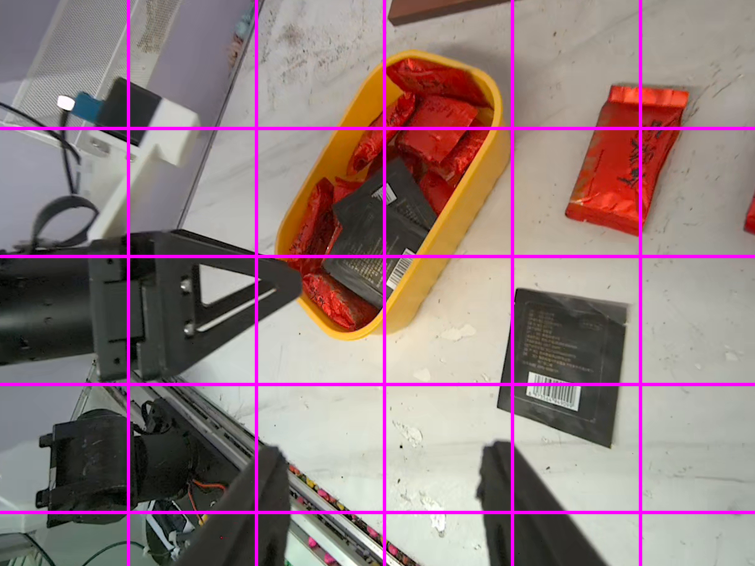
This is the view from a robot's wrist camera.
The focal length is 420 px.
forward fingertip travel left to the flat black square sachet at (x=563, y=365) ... 17cm
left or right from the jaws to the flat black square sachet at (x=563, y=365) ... Right
